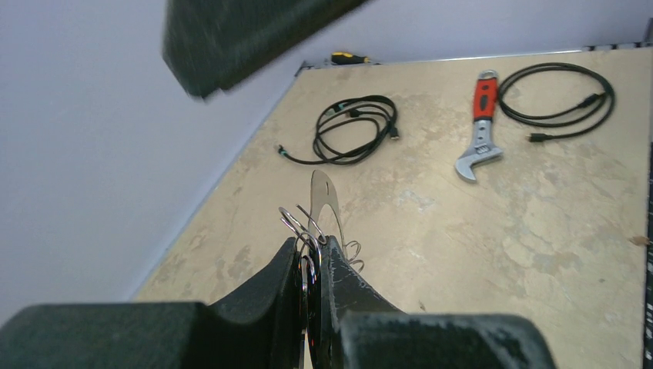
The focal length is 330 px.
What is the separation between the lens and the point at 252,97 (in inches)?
32.41

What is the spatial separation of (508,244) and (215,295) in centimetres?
44.5

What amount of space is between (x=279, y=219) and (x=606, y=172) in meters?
0.483

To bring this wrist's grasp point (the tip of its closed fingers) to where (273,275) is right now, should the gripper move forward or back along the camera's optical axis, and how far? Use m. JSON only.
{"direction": "back", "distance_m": 0.051}

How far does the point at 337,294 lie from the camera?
0.274ft

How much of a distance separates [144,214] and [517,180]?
0.658 metres

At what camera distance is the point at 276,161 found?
701 millimetres

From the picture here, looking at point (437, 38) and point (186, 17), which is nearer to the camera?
point (186, 17)

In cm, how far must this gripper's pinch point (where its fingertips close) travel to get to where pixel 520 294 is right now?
32.9

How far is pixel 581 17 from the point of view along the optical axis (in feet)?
1.858

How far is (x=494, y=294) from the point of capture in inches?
15.03

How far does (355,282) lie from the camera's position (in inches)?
3.65

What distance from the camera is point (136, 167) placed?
2.045ft

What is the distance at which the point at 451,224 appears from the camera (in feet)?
1.494

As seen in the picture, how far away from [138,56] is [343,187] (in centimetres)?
44.5

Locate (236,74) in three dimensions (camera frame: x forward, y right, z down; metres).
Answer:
(0.079, -0.023, -0.027)

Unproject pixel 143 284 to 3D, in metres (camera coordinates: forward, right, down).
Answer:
(0.629, -0.361, 0.186)

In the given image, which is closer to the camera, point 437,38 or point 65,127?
point 65,127

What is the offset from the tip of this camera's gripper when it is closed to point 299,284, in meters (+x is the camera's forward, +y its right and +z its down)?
(-0.056, -0.001, 0.003)

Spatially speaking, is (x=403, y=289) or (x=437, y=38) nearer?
(x=403, y=289)

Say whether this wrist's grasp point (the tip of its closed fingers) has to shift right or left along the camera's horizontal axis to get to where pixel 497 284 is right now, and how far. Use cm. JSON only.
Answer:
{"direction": "right", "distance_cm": 20.3}

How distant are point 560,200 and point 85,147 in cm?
72.7

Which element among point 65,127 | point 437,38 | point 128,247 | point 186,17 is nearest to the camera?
point 186,17

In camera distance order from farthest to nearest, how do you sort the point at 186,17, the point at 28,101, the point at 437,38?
1. the point at 437,38
2. the point at 28,101
3. the point at 186,17

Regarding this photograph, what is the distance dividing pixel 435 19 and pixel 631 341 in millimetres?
627

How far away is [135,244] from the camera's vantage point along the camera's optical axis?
25.20 inches

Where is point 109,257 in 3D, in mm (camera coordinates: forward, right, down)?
(606, -410, 129)
